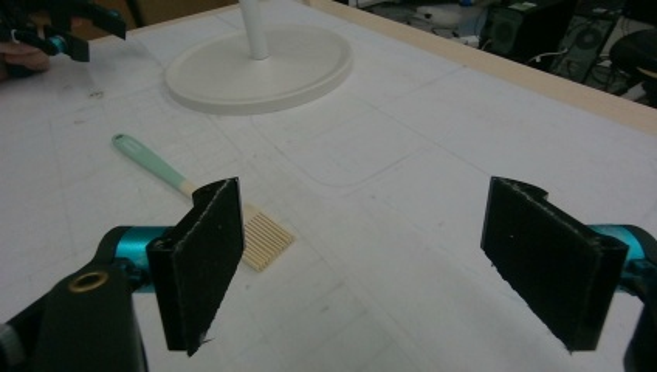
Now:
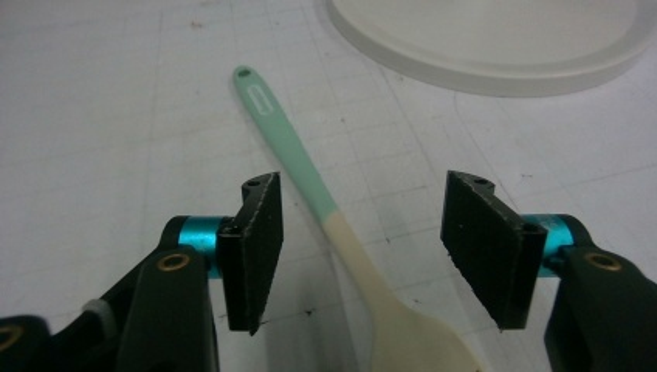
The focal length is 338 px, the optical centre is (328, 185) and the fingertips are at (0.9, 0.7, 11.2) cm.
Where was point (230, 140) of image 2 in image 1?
[118, 171]
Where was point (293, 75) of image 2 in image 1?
[153, 131]
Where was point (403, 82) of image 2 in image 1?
[220, 119]
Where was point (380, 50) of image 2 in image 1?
[203, 105]
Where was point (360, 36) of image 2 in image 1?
[190, 102]
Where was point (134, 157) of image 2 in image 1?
[52, 197]
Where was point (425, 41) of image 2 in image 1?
[227, 94]
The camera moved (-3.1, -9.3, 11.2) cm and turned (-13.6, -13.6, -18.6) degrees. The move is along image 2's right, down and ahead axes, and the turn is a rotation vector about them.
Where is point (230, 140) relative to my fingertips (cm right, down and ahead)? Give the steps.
Same point in image 1: (118, 171)
Lens distortion: small
Without the rotation = (118, 171) rotated by (13.6, 13.6, 18.6) degrees = (234, 43)
Parallax in y = 43 - 140 = -97 px
Pixels from centre = 43 - 185 = -142 px
Depth = (focal length * move down - pixels from centre * move ahead) / parallax = (338 * (-9.3) - (-142) * 11.2) / (-97) = (-3143.4 - (-1590.4)) / (-97) = -1553 / (-97) = 16.0 cm
Right of the camera = (x - centre x) * depth / focal length = (230 - 328) * 16.0 / 338 = -4.6 cm
Down from the camera = (y - centre y) * depth / focal length = (140 - 185) * 16.0 / 338 = -2.1 cm
Offset = (right, down, depth) - fingertips = (-4.6, -2.1, 16.0) - (0.9, 0.7, 11.2) = (-5.5, -2.8, 4.8) cm
Would the fingertips close on that exact spot? no
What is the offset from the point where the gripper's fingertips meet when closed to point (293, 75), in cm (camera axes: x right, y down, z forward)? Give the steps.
Same point in image 1: (153, 131)
Lens distortion: small
Without the rotation = (153, 131) rotated by (13.6, 13.6, 18.6) degrees = (272, 11)
Parallax in y = 11 - 75 = -64 px
Pixels from centre = 11 - 185 = -174 px
Depth = (focal length * move down - pixels from centre * move ahead) / parallax = (338 * (-9.3) - (-174) * 11.2) / (-64) = (-3143.4 - (-1948.8)) / (-64) = -1194.6 / (-64) = 18.7 cm
Right of the camera = (x - centre x) * depth / focal length = (293 - 328) * 18.7 / 338 = -1.9 cm
Down from the camera = (y - centre y) * depth / focal length = (75 - 185) * 18.7 / 338 = -6.1 cm
Offset = (right, down, depth) - fingertips = (-1.9, -6.1, 18.7) - (0.9, 0.7, 11.2) = (-2.8, -6.8, 7.5) cm
Would the fingertips close on that exact spot? no
